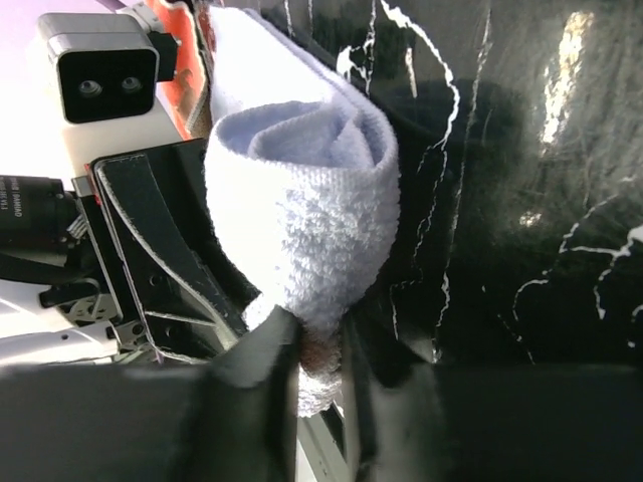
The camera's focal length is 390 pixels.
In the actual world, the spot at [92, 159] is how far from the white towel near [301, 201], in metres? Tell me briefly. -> Looks like 0.143 m.
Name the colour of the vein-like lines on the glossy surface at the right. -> The vein-like lines are white.
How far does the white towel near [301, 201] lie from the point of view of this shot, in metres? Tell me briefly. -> About 0.097 m.
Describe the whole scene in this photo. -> A dark gripper at the bottom of the view is pinching a rolled or folded white terry cloth. Behind it is a glossy black surface with white, crack-like veins. On the left there is white and black robotic equipment, with a patch of orange near the top.
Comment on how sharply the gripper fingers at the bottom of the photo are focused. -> The gripper fingers at the bottom are blurry and out of focus.
